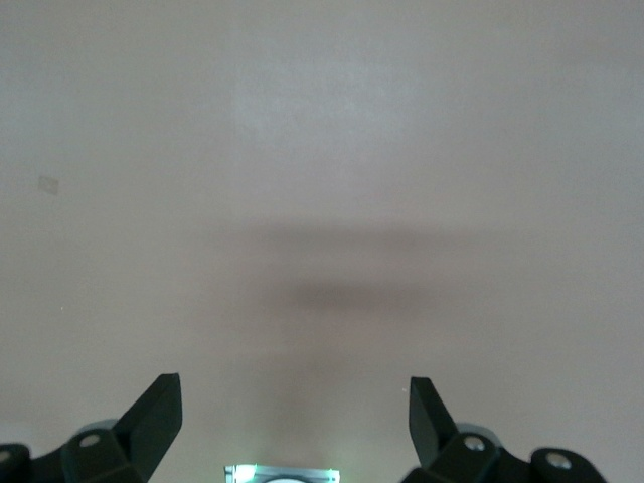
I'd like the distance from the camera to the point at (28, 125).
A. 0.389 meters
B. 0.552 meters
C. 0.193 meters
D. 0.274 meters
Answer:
B. 0.552 meters
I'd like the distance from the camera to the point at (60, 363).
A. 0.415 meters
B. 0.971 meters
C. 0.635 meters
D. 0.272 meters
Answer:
C. 0.635 meters
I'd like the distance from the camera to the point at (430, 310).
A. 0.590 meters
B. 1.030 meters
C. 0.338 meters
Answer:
A. 0.590 meters
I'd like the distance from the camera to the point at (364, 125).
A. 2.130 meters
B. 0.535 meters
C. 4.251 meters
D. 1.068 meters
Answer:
B. 0.535 meters
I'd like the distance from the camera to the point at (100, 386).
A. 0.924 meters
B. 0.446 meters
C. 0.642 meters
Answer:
C. 0.642 meters
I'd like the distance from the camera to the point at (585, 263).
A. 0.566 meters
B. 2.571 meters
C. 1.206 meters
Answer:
A. 0.566 meters
